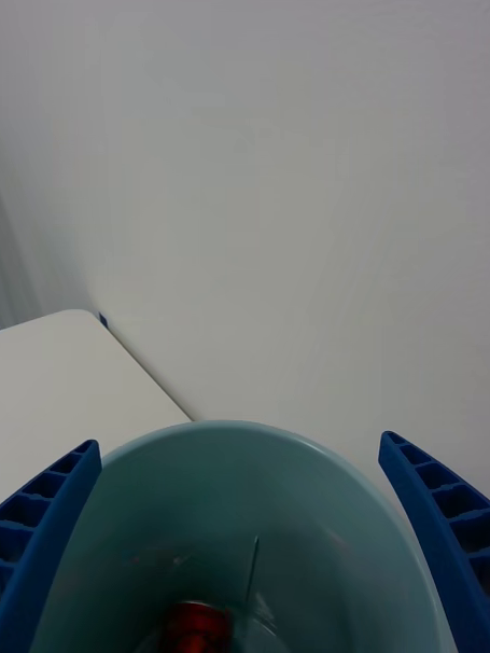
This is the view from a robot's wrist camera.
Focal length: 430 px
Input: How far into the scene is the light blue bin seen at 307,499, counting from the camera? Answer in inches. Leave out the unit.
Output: 9.0
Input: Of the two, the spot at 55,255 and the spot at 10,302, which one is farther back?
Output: spot at 10,302
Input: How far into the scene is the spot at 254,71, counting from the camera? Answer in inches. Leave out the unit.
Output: 10.8
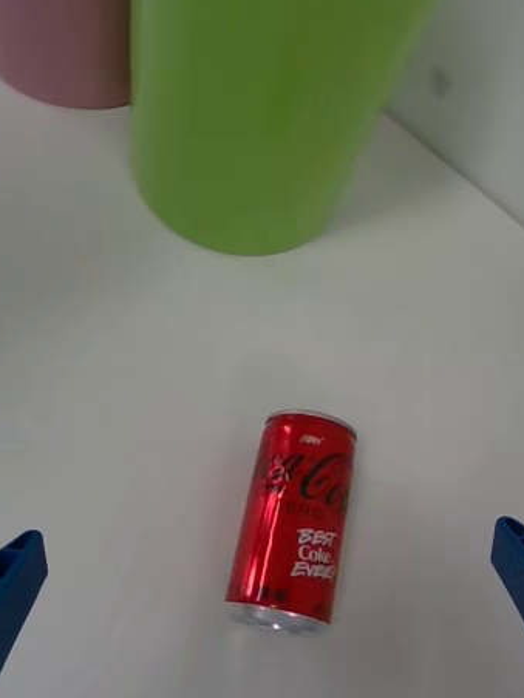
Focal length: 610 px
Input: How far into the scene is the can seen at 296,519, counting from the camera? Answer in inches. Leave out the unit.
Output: 11.3
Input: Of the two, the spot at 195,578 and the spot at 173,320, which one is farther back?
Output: spot at 173,320
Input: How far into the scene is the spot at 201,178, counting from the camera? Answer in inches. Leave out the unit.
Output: 14.0
